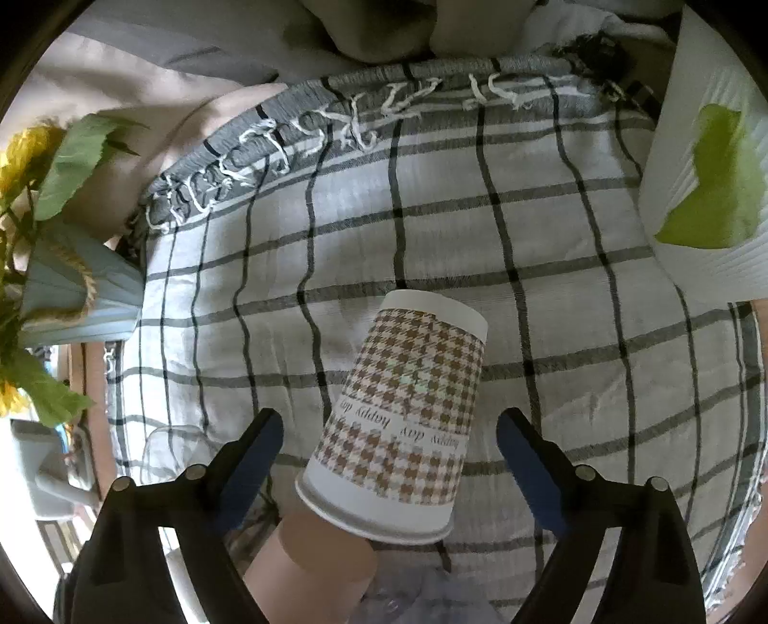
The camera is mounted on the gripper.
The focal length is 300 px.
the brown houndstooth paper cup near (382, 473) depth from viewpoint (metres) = 0.092
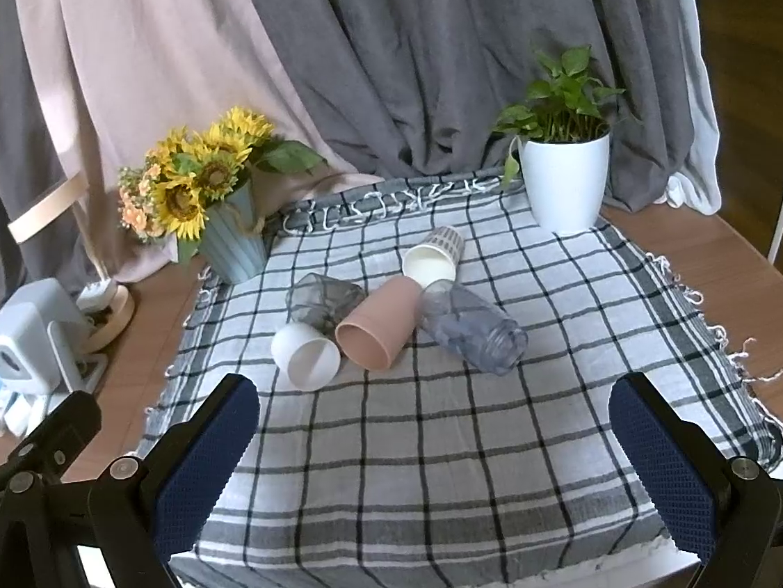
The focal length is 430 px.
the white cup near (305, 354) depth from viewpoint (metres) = 0.450
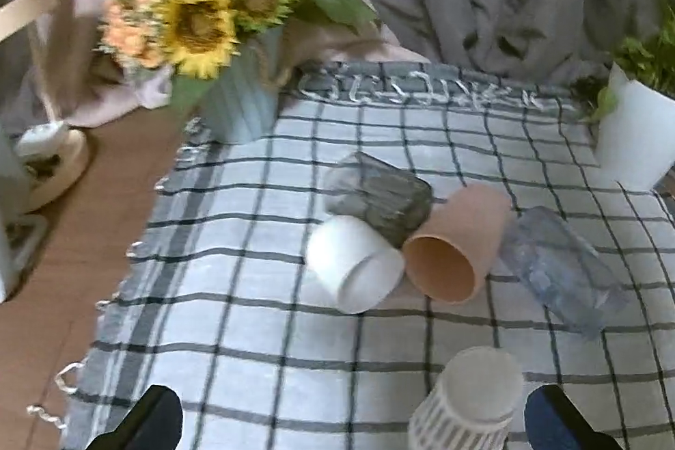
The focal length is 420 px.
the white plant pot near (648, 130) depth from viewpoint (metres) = 0.410
